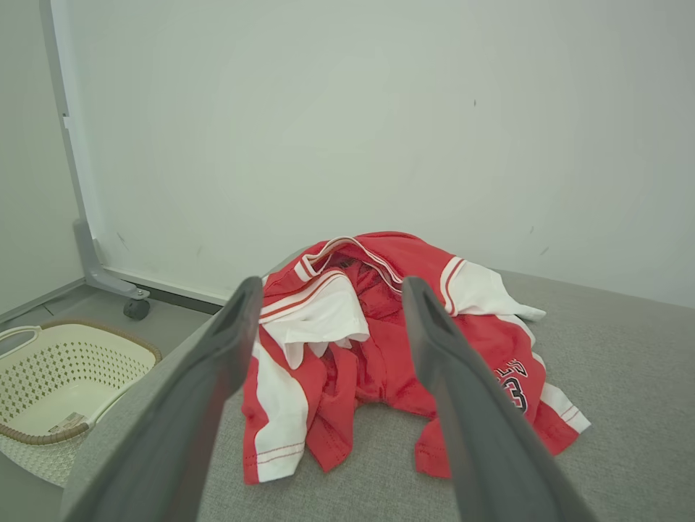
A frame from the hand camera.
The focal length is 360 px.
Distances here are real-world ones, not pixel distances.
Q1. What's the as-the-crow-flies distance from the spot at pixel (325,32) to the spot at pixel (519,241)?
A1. approx. 50.6 centimeters

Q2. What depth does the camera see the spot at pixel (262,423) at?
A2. approx. 22.8 centimeters

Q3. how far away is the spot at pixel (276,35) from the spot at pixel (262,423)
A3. approx. 66.7 centimeters

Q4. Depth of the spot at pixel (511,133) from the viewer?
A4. approx. 60.1 centimeters

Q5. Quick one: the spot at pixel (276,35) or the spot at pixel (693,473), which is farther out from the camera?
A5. the spot at pixel (276,35)

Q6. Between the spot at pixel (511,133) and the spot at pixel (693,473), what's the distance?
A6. approx. 51.2 centimeters

